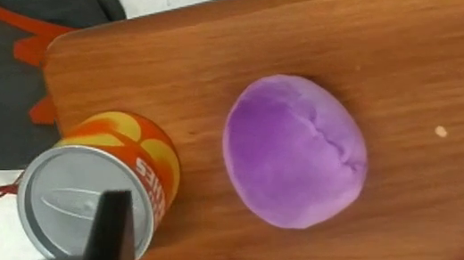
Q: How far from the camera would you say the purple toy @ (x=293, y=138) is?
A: around 0.264 m
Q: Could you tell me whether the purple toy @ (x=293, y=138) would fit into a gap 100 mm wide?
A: yep
